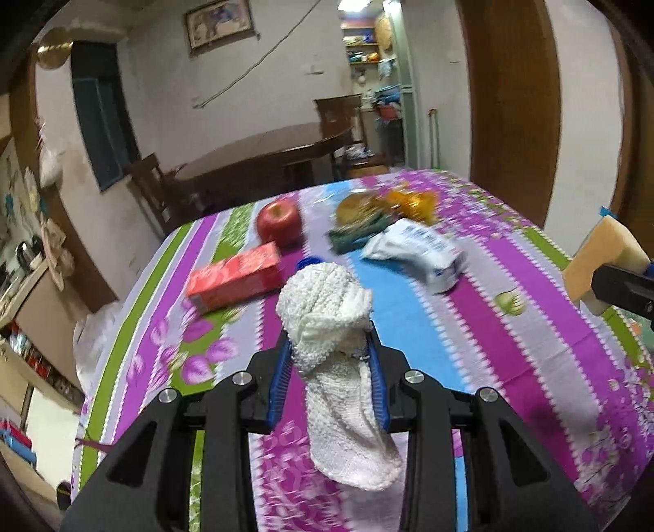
The photo places the white knitted cloth near 327,323 at a depth of 3.6 inches.
The spot at 488,189 has a depth from the camera of 76.4 inches.
Along the depth axis, the spot at 433,183 lies beyond the spot at 405,303 by 10.3 inches.
The distance between the lens and the striped tablecloth near 511,340 is 7.7 inches.
The distance from the camera to the spot at 183,143 is 71.3 inches.
The depth of the spot at 510,311 is 8.8 inches.
